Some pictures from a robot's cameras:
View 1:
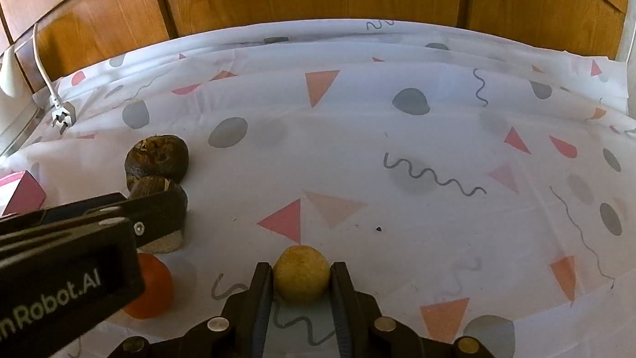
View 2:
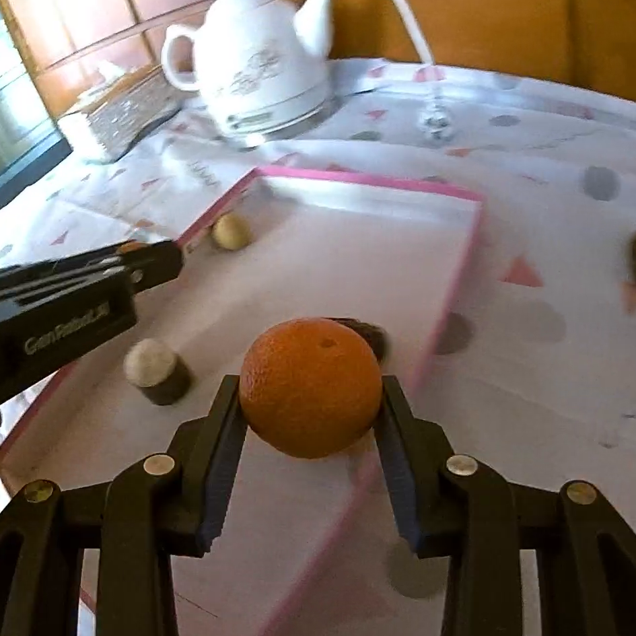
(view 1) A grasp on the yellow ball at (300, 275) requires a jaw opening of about 2.2 centimetres.
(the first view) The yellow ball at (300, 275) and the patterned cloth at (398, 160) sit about 9.8 centimetres from each other.
